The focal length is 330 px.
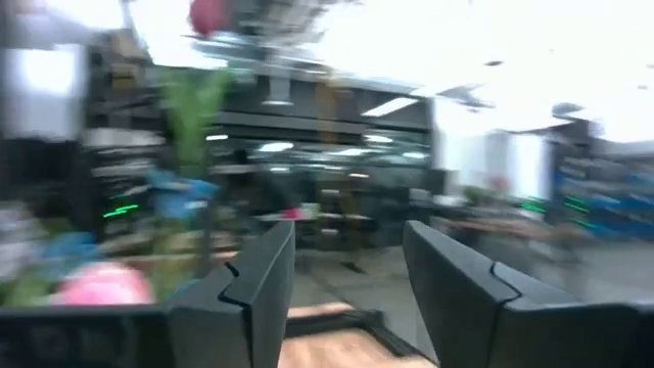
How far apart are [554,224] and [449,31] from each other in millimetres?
1993

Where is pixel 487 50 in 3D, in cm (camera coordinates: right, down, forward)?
(159.4, -127.4, 321.6)

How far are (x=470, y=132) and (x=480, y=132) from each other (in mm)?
148

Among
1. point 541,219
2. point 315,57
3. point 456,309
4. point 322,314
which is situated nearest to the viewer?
point 456,309

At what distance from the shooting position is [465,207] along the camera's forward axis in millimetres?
3697

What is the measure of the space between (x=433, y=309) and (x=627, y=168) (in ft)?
19.735

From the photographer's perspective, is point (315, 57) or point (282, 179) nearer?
point (315, 57)

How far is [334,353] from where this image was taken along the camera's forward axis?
2.235 feet

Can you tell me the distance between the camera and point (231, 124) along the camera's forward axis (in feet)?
15.869

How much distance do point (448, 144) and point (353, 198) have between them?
67.71 inches

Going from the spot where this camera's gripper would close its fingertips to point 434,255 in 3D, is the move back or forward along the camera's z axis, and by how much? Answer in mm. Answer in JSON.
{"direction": "back", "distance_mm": 28}

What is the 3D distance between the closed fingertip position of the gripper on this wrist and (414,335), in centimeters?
282.4

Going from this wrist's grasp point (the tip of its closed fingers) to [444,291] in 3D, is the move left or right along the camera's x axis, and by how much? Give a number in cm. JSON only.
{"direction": "right", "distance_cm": 1.7}

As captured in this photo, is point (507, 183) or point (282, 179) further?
point (282, 179)

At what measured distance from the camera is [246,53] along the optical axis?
4.261 metres

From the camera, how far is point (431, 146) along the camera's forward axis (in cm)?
538.1

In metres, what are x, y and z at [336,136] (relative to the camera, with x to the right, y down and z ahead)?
(0.181, -0.693, 5.188)

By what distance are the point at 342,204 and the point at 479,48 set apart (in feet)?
9.266

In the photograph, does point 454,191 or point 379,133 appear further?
point 379,133

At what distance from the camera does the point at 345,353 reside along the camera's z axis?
2.237ft

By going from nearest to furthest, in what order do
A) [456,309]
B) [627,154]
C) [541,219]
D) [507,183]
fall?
[456,309] < [541,219] < [507,183] < [627,154]

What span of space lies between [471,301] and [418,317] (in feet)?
10.520

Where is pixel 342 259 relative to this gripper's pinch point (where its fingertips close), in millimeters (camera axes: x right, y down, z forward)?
(248, 1123, 4733)

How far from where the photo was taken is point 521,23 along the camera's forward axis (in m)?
2.887

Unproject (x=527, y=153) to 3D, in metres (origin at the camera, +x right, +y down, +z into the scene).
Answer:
(2.294, -0.305, 3.719)

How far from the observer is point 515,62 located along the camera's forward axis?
319.6cm

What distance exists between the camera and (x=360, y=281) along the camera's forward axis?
3.945 meters
